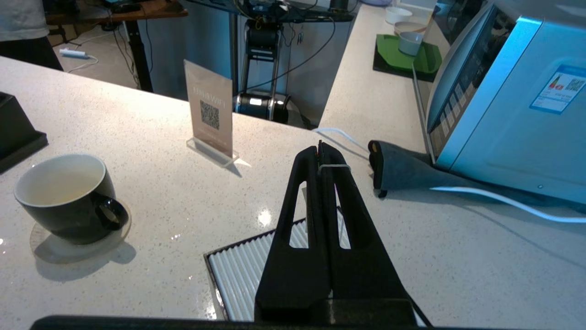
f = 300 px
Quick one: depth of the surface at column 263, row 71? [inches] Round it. 59 in
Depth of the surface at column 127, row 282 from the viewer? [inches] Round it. 14 in
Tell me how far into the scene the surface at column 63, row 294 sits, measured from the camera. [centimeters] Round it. 34 cm
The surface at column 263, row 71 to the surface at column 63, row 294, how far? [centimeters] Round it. 133 cm
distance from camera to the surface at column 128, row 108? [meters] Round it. 0.62 m
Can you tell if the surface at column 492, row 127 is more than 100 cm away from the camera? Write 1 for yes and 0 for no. 0
